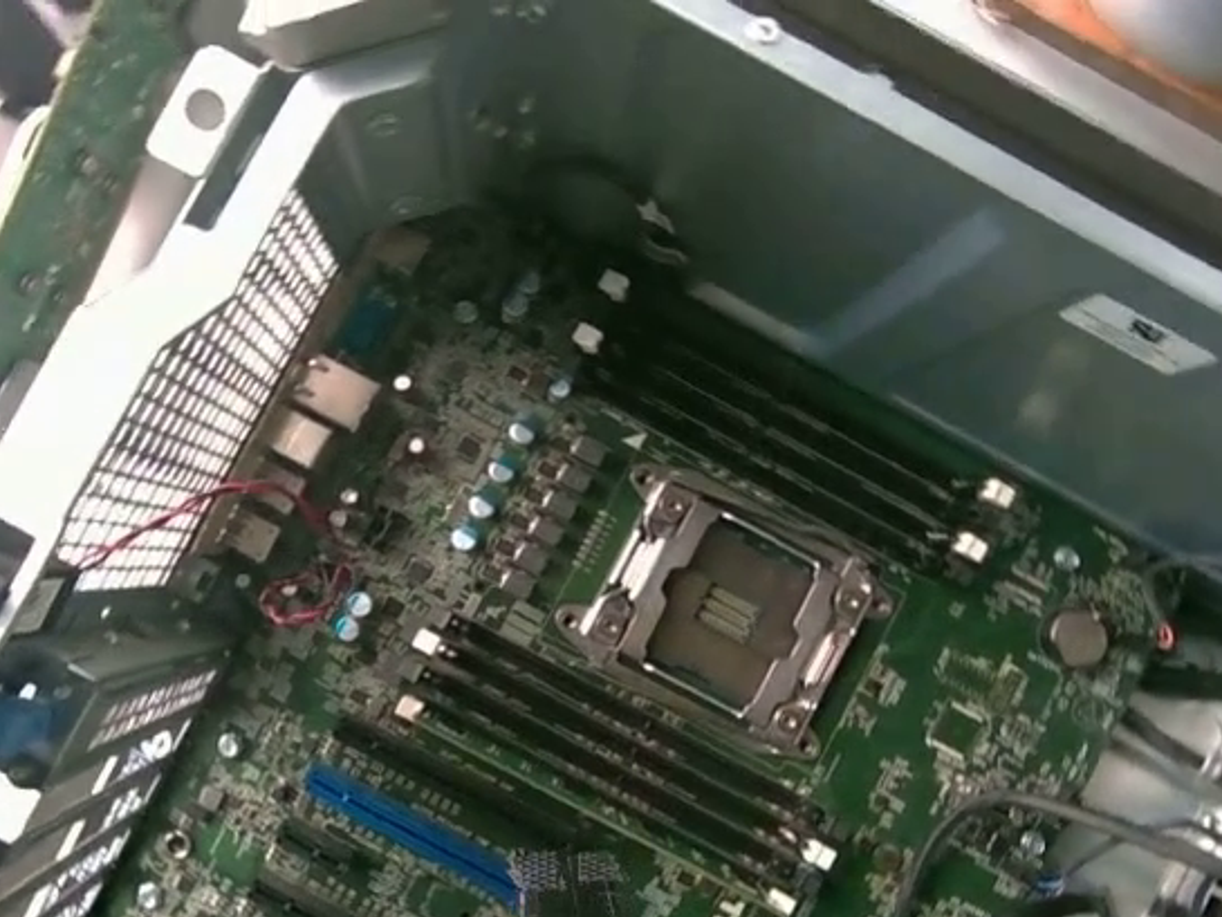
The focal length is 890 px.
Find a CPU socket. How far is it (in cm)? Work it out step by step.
Location: (732, 606)
Endpoints: (619, 554), (839, 662)
Size in pixels = sqrt((839 - 619)^2 + (662 - 554)^2) = 245 px
Real size ≈ 8.5 cm
Distance from the camera = focal length * real size / size in pixels = 890 * 8.5 / 245 = 30.9 cm
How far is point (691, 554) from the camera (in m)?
0.303
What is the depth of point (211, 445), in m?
0.251
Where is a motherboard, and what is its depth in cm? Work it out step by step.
Location: (646, 595)
Endpoints: (202, 558), (890, 910)
Size in pixels = sqrt((890 - 202)^2 + (910 - 558)^2) = 773 px
Real size ≈ 26.7 cm
Distance from the camera = focal length * real size / size in pixels = 890 * 26.7 / 773 = 30.7 cm
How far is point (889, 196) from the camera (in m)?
0.202
